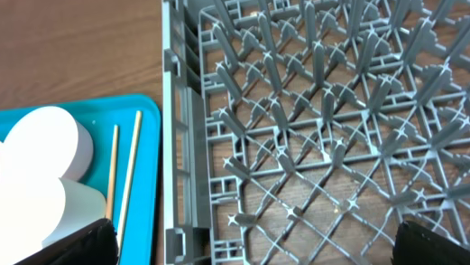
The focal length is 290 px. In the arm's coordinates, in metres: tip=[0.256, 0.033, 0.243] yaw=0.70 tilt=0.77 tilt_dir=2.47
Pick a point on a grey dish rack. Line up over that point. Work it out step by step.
Grey dish rack: at (354, 102)
Where the gripper would land: (298, 228)
Error right in the image ≈ 0.072 m
Error up in the image ≈ 0.142 m
Image right, in the arm's axes = (cos(yaw), sin(yaw)) = (cos(0.70), sin(0.70)) = (0.765, 0.644)
Image up, in the arm's axes = (-sin(yaw), cos(yaw)) = (-0.644, 0.765)
Move = error right × image right + error up × image up = 0.072 × (0.765, 0.644) + 0.142 × (-0.644, 0.765) = (-0.036, 0.155) m
Target = tip + move = (0.256, 0.033) + (-0.036, 0.155) = (0.220, 0.188) m
Length of the move = √((-0.036)² + 0.155²) = 0.159 m
Already lined up (within 0.02 m)? 0.159 ≥ 0.02, so no
